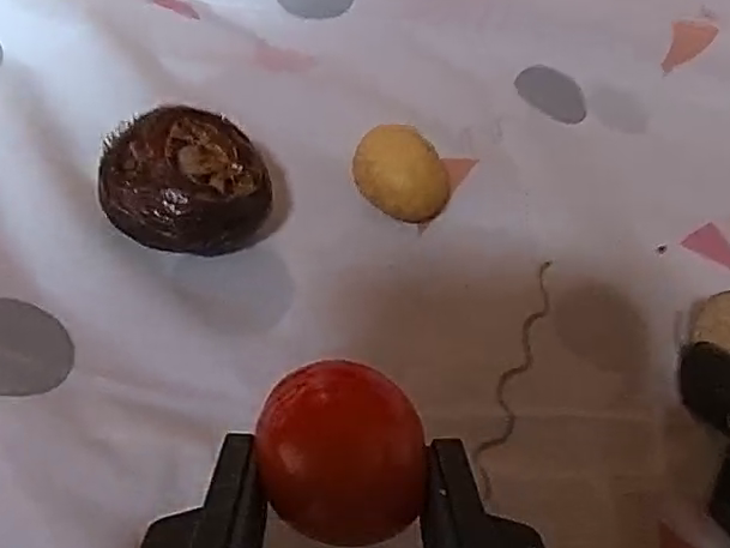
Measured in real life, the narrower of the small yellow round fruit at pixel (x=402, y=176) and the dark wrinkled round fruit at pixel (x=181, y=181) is the small yellow round fruit.
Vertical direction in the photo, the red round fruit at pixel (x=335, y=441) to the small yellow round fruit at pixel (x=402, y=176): up.
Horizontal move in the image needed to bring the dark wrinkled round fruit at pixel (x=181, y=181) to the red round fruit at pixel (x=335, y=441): right.
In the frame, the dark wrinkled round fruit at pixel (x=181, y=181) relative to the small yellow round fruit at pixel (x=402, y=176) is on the left.
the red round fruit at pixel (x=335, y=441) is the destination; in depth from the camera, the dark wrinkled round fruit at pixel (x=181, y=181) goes closer
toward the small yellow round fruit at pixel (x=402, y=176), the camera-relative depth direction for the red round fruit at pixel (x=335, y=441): farther
